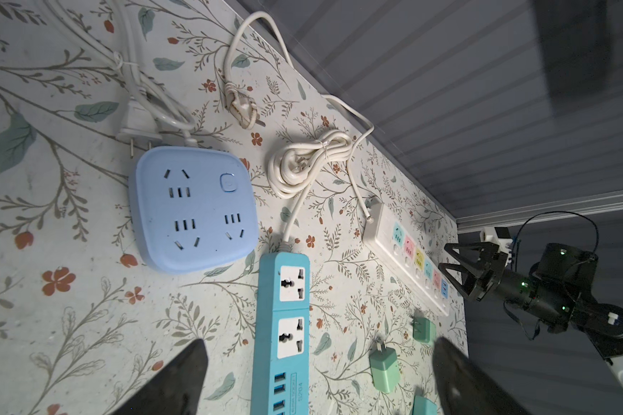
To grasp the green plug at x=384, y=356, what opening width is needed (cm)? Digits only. 4.1
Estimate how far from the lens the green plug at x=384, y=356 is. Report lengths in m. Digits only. 0.358
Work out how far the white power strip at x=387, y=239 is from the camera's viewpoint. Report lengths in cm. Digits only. 41.2
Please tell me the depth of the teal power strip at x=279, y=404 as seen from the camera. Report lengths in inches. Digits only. 9.1
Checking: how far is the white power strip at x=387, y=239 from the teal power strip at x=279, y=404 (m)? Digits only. 0.271
